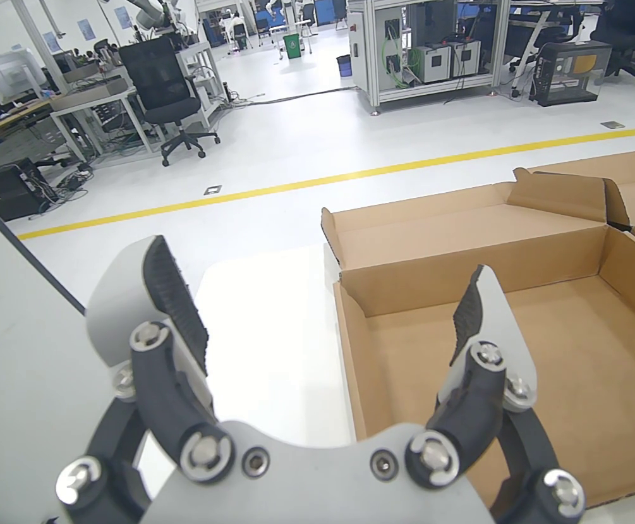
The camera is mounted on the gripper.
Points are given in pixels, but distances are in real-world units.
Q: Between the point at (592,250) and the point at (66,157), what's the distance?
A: 458.0 cm
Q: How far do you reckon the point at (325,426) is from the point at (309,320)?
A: 13.1 cm
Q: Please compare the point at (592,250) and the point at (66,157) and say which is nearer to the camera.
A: the point at (592,250)
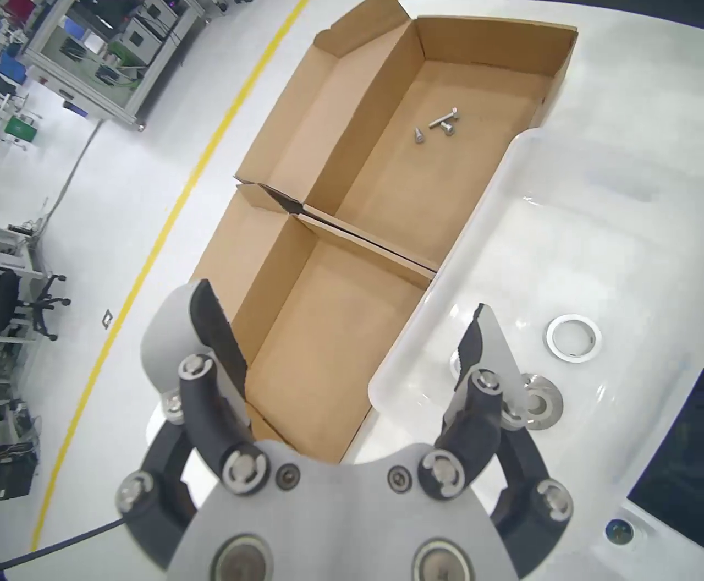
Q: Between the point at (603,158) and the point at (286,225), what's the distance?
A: 35.1 cm
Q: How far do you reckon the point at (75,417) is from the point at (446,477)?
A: 292.4 cm
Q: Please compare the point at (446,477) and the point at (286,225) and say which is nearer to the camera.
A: the point at (446,477)
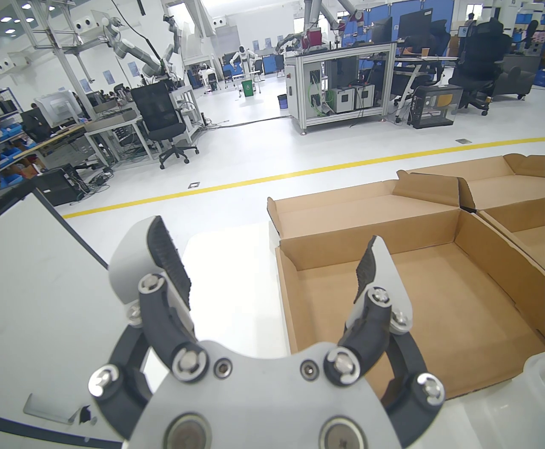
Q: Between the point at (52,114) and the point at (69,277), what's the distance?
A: 385.4 cm
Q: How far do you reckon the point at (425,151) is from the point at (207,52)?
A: 579.8 cm
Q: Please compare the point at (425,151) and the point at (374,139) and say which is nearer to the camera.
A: the point at (425,151)
